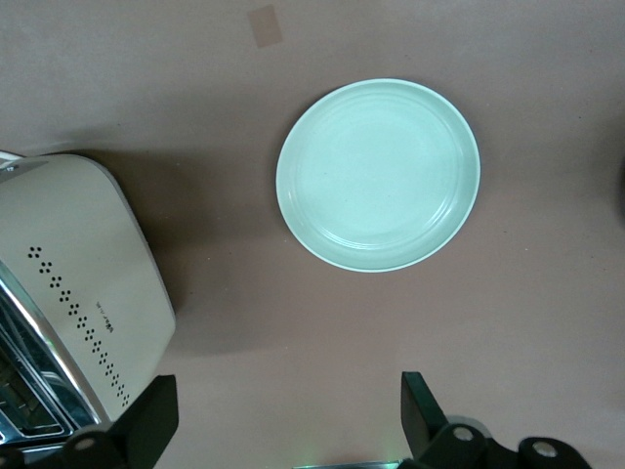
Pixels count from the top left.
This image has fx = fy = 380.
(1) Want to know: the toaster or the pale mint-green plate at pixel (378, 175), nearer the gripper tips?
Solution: toaster
